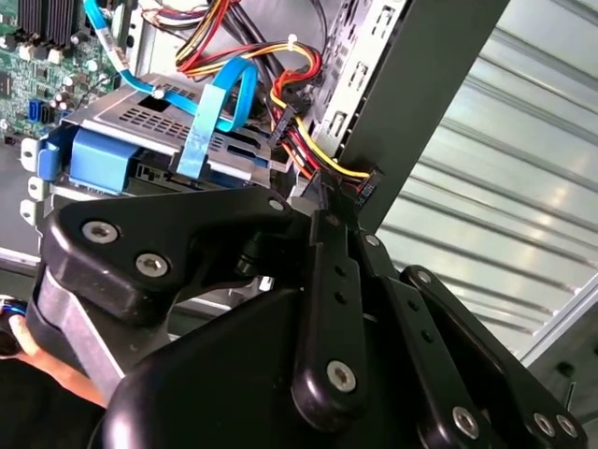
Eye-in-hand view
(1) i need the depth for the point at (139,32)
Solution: 29.2 cm
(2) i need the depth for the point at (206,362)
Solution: 6.3 cm
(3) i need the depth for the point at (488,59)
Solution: 32.6 cm
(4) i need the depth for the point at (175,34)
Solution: 28.9 cm
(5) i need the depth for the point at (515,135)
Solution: 36.2 cm
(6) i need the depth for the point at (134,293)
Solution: 6.6 cm
